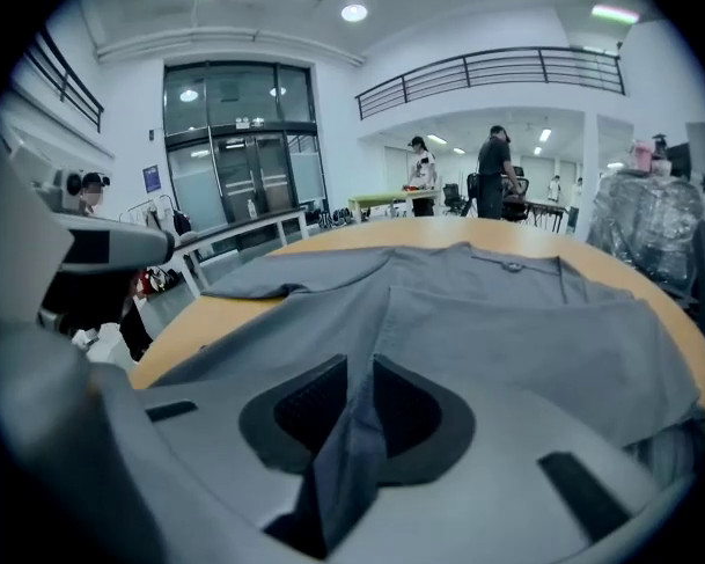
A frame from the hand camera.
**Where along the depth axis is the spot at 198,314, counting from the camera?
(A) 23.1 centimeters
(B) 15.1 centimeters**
A

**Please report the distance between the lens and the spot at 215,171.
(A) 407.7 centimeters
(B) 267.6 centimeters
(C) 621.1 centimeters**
B

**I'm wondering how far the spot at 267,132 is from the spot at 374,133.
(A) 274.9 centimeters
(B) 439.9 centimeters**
A

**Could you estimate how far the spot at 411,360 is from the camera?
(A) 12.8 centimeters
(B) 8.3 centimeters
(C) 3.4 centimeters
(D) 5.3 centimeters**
A

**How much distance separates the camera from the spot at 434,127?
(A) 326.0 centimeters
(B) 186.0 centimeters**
A

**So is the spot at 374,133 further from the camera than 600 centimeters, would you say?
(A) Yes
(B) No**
B

